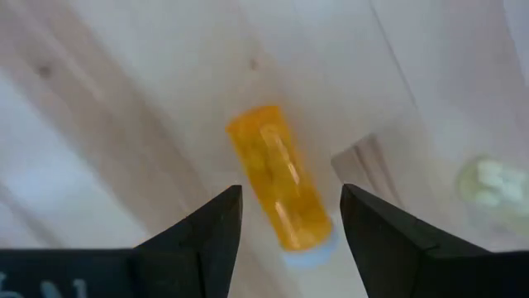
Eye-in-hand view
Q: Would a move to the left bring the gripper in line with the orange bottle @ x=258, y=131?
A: Yes
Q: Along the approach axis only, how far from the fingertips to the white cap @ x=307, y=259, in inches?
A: Approx. 0.6 inches.
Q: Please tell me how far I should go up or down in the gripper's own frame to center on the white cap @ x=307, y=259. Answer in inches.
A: Go 1.8 inches down.
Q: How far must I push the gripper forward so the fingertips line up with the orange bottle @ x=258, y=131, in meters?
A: Close to 0.006 meters.
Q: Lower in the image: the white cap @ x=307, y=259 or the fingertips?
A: The white cap @ x=307, y=259 is lower in the image.
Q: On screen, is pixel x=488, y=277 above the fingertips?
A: No.
